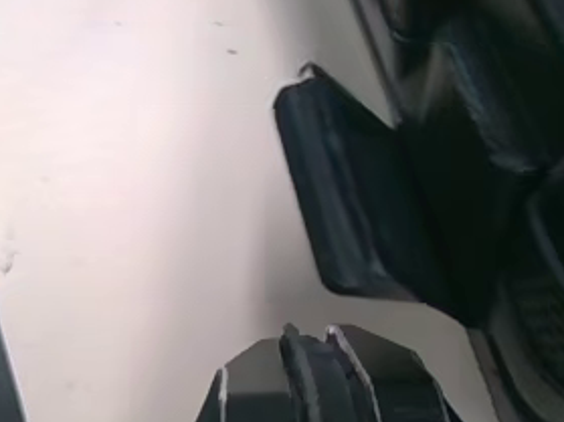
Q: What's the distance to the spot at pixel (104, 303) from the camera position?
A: 136 millimeters
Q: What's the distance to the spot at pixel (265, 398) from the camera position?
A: 71 millimeters
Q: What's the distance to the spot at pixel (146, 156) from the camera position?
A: 153 millimeters
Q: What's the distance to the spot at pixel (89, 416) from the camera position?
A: 125 millimeters
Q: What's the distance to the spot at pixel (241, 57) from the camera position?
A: 163 millimeters
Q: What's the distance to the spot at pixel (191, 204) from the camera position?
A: 143 millimeters
